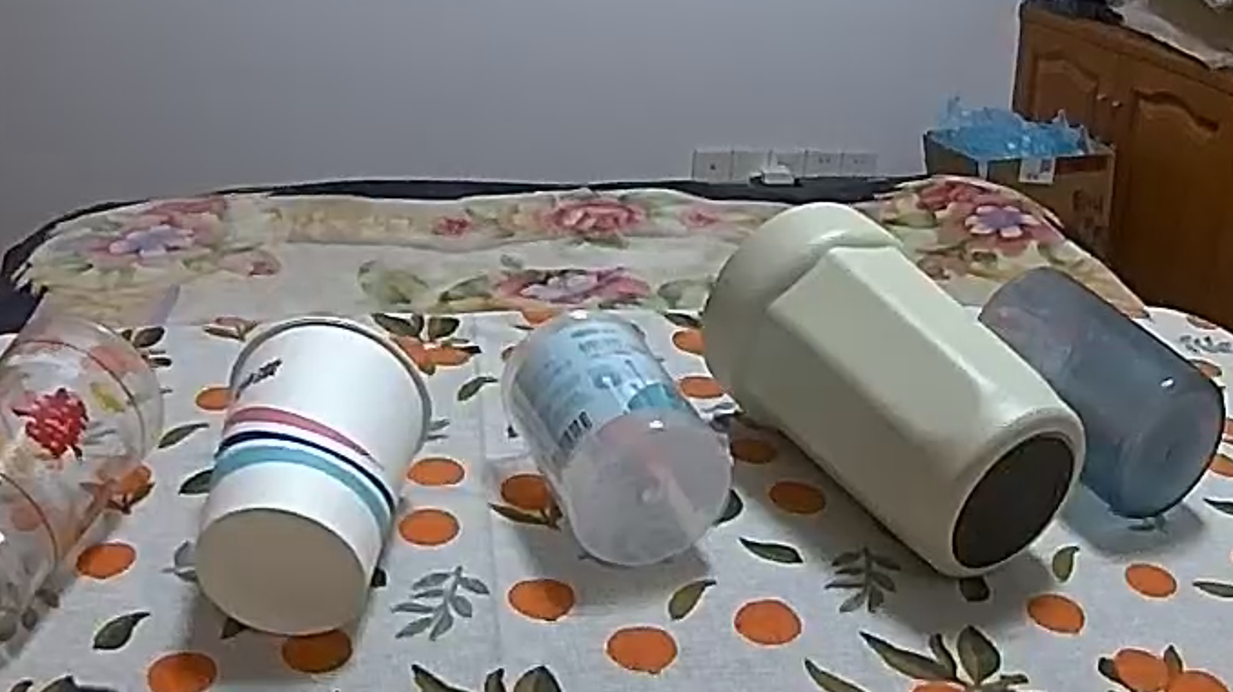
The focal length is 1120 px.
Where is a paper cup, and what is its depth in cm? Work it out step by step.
Location: (332, 403)
Edge pixels: (217, 456), (400, 494)
Size in pixels = √((400 − 217)² + (494 − 456)²) = 187 px
Actual size ≈ 5.5 cm
Depth = focal length × actual size / size in pixels = 1120 × 5.5 / 187 = 32.9 cm
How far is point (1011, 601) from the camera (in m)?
0.34
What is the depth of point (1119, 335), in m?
0.39
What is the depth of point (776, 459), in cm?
42.4
